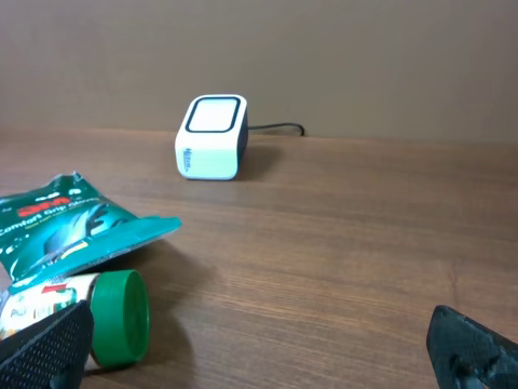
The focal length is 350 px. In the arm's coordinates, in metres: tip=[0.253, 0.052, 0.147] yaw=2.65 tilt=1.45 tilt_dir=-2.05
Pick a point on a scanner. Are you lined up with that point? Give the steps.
Scanner: pixel (212, 137)
Where the gripper would land if lowered vertically: below the image
Gap right in the image ≈ -0.075 m
Gap up in the image ≈ 0.380 m
Image right, in the arm's axes = (cos(yaw), sin(yaw)) = (cos(2.65), sin(2.65)) = (-0.882, 0.472)
Image up, in the arm's axes = (-sin(yaw), cos(yaw)) = (-0.472, -0.882)
Move = gap right · image right + gap up · image up = -0.075 · (-0.882, 0.472) + 0.380 · (-0.472, -0.882) = (-0.113, -0.371) m
Goal = tip + move = (0.253, 0.052) + (-0.113, -0.371) = (0.140, -0.319) m
Distance to move = √((-0.113)² + (-0.371)²) = 0.388 m
Lined up (within 0.02 m)? 0.388 ≥ 0.02, so no
